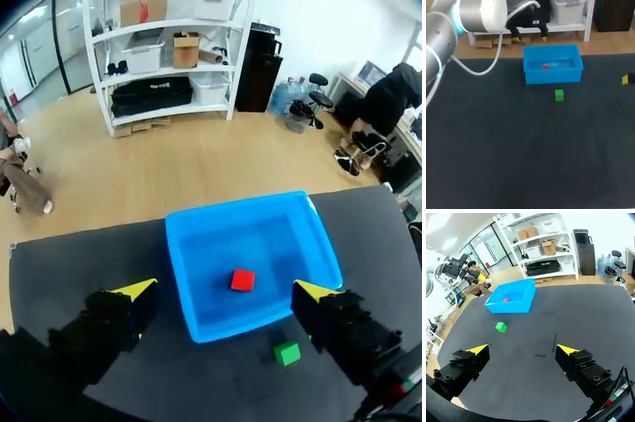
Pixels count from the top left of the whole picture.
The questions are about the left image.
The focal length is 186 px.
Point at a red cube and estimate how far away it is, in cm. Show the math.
Pixel: (243, 280)
Endpoints: (240, 292), (246, 270)
Apparent size = √((246 - 240)² + (292 - 270)²) = 23 px
Real size ≈ 3.1 cm
Distance from the camera = focal length × real size / apparent size = 186 × 3.1 / 23 = 25.1 cm
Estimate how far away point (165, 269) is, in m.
0.273
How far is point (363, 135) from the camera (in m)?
1.247
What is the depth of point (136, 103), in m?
1.187
